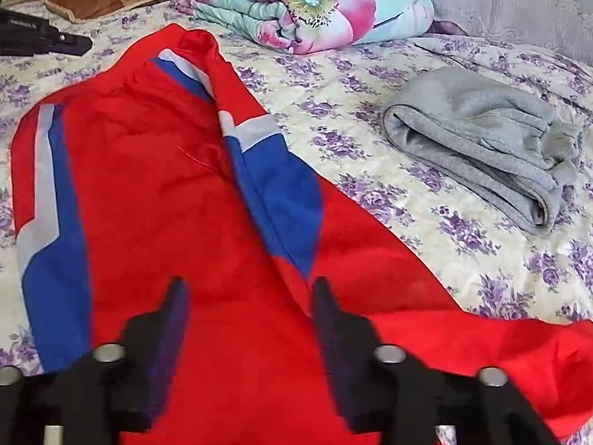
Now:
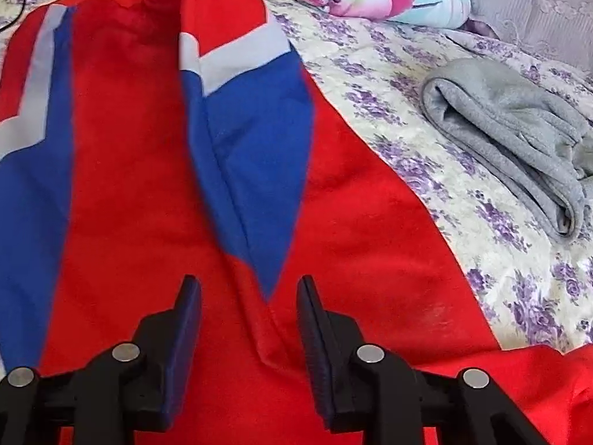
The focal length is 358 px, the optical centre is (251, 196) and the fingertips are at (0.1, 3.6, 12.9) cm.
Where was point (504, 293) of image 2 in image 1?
[468, 299]
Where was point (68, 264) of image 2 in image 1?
[96, 334]
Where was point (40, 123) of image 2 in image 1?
[54, 222]
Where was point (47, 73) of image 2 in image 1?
[50, 175]
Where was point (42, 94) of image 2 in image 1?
[50, 195]
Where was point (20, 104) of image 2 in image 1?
[35, 207]
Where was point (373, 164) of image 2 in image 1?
[342, 202]
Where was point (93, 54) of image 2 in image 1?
[87, 151]
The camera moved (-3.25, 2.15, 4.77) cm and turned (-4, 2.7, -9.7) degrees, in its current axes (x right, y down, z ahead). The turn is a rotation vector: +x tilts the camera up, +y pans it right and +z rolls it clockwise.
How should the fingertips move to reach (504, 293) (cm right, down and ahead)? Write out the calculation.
Match in image 1: (468, 299)
Lens distortion: too large to triangulate
Estimated depth ≈ 19.2 cm
Right of the camera ≈ 17.2 cm
Down from the camera ≈ 6.6 cm
From the fingertips = (right, down, depth) − fingertips = (17.2, 6.6, 19.2) − (0.1, 3.6, 12.9) = (17.1, 3.0, 6.3) cm
Would closing now pinch that exact spot? no
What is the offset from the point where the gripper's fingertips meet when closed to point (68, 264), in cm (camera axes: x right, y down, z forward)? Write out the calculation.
Match in image 1: (96, 334)
Lens distortion: too large to triangulate
Estimated depth ≈ 13.9 cm
Right of the camera ≈ -7.9 cm
Down from the camera ≈ 3.0 cm
From the fingertips = (right, down, depth) − fingertips = (-7.9, 3.0, 13.9) − (0.1, 3.6, 12.9) = (-8.0, -0.6, 1.0) cm
Would closing now pinch that exact spot? no
